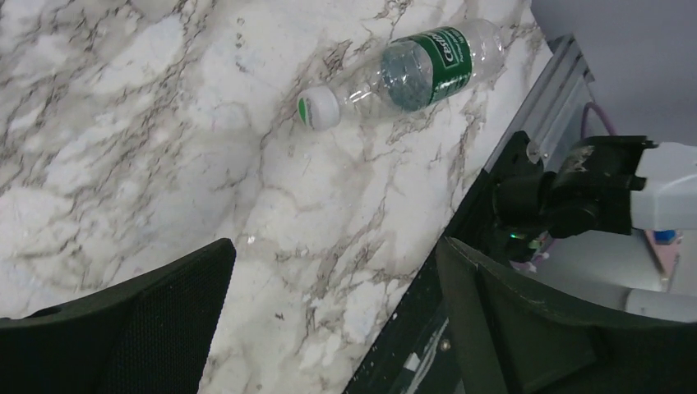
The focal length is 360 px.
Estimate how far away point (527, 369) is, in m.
0.079
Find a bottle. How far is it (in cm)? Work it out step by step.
Position in the image: (431, 63)
Endpoints: (387, 47), (416, 110)
Span in the image = √((416 - 387)² + (110 - 47)²) = 69 px
Actual span ≈ 5.8 cm
Distance = focal length · actual span / span in the image = 360 · 5.8 / 69 = 30.3 cm
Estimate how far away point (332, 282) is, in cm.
30.8
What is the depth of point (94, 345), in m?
0.066
